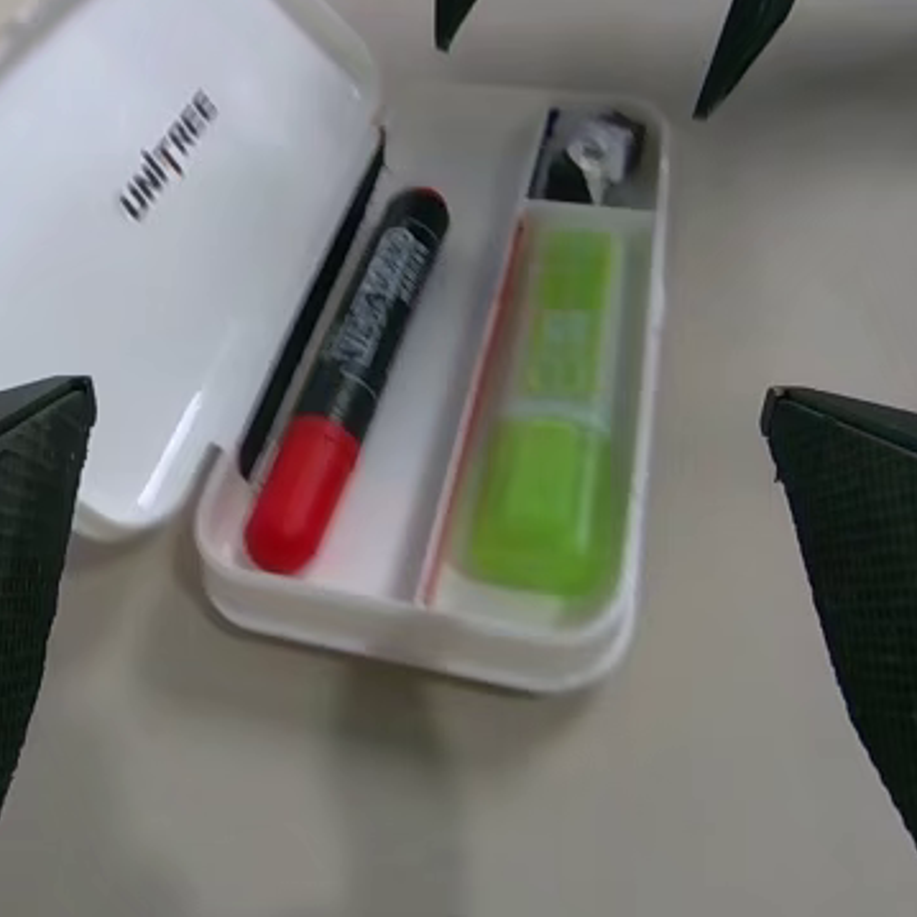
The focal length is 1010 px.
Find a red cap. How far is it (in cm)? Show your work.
Location: (318, 453)
Opposite edges: (267, 482), (333, 510)
Apparent span = sqrt((333 - 267)^2 + (510 - 482)^2) = 72 px
Actual span: about 1.6 cm
Distance from the camera = focal length * actual span / apparent span = 1010 * 1.6 / 72 = 22.4 cm
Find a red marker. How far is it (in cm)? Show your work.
Location: (346, 381)
Opposite edges: (313, 366), (380, 393)
Apparent span = sqrt((380 - 313)^2 + (393 - 366)^2) = 72 px
Actual span: about 1.8 cm
Distance from the camera = focal length * actual span / apparent span = 1010 * 1.8 / 72 = 25.2 cm
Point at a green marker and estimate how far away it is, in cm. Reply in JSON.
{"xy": [545, 535], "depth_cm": 21.2}
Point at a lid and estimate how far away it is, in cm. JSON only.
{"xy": [113, 203], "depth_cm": 25.1}
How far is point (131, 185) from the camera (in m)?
0.26
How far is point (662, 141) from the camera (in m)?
0.32
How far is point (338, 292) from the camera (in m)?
0.28
